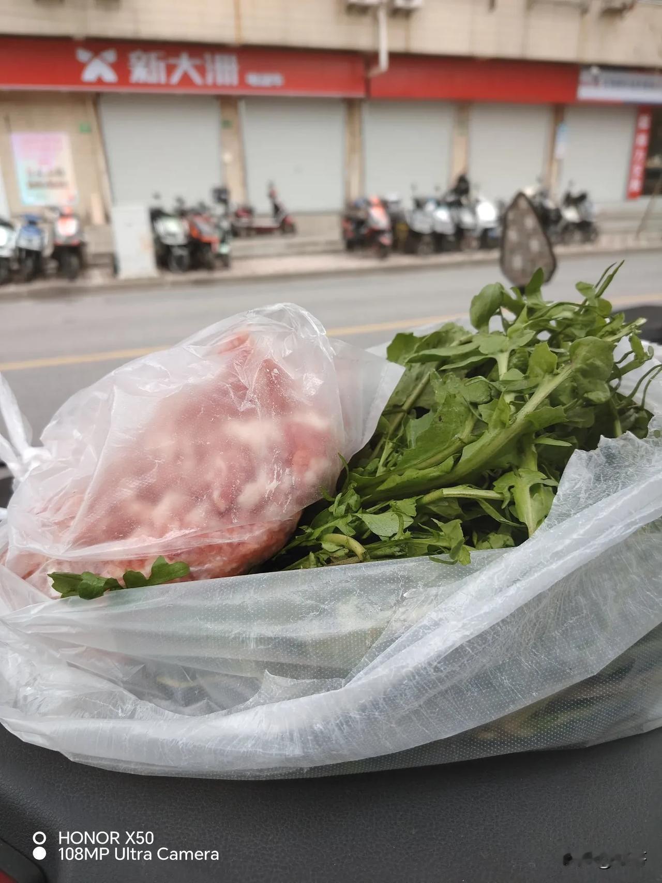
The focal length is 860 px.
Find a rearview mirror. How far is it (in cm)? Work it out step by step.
Position in the image: (524, 244)
Endpoints: (517, 193), (525, 284)
Size in the image = sqrt((525 - 517)^2 + (284 - 193)^2) = 91 px
Real size: about 14.0 cm
Depth = focal length * real size / size in the image = 860 * 14.0 / 91 = 132.3 cm
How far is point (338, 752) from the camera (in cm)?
93.5
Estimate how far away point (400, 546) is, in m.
0.977
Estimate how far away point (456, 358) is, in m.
1.054
